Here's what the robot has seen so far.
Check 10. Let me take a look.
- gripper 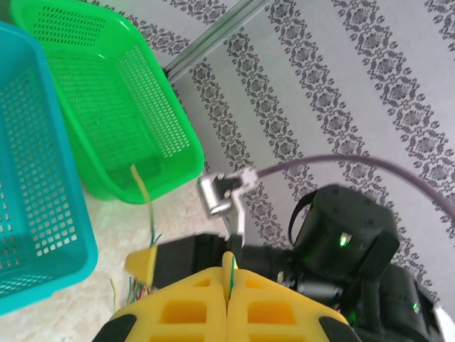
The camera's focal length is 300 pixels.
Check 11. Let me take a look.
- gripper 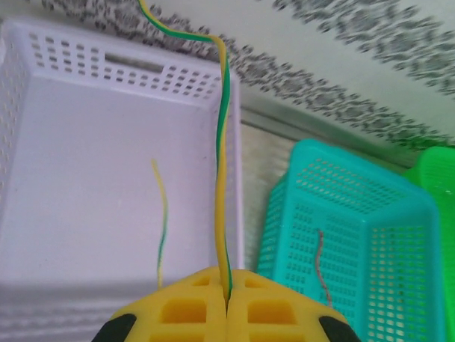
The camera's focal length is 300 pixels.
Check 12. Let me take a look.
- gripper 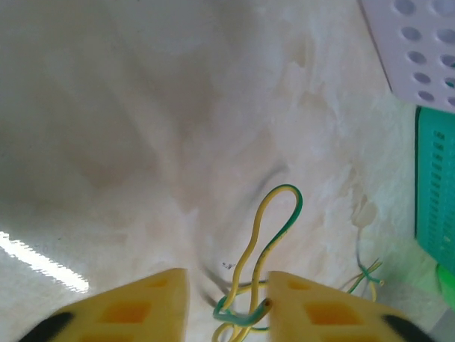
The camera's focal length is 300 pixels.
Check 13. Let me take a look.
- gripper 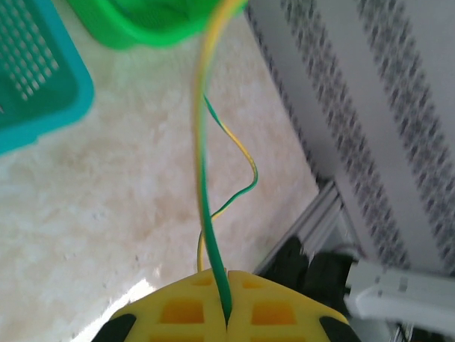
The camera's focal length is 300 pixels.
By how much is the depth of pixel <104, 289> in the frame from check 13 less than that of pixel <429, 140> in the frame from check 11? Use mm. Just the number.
196

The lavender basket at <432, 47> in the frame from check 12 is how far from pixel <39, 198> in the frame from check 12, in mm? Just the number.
165

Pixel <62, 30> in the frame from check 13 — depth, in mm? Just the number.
241

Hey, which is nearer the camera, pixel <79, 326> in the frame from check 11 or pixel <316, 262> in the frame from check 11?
pixel <79, 326> in the frame from check 11

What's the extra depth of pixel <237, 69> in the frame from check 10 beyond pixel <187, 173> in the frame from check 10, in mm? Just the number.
203

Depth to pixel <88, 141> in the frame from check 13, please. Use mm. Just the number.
344

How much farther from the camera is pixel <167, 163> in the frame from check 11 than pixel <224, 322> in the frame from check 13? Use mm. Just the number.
333

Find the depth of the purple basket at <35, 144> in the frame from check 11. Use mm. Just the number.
337

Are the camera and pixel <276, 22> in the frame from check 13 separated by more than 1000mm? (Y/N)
N.

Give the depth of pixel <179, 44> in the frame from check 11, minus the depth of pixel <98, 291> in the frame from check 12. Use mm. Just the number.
270

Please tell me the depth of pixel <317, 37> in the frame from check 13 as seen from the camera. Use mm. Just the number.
600

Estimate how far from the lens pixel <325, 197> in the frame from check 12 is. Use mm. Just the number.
185

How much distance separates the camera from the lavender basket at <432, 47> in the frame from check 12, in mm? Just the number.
129

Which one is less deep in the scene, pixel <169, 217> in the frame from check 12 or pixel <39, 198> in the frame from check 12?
pixel <39, 198> in the frame from check 12

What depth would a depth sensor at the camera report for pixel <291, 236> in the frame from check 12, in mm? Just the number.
179

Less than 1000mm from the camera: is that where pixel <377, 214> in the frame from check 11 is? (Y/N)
Y.

